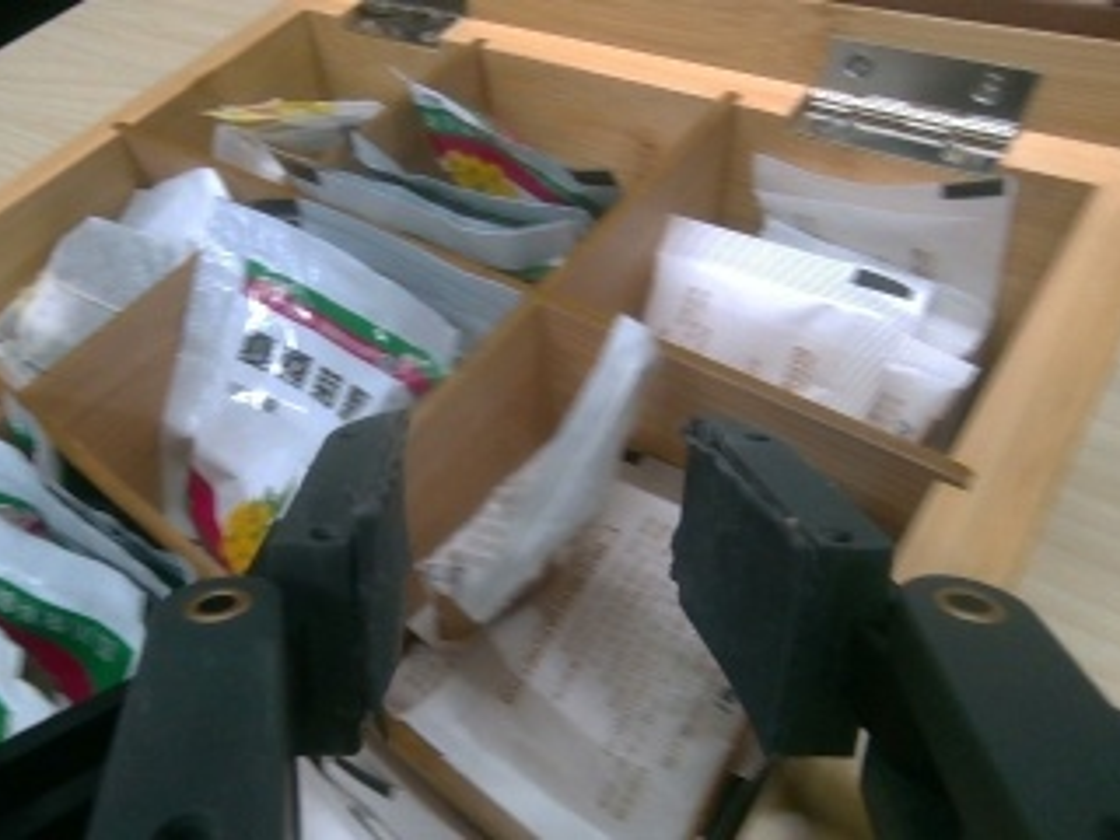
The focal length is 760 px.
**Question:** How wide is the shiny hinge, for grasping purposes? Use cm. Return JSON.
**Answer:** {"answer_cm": 1.8}

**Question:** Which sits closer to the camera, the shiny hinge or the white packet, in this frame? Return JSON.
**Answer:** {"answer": "white packet"}

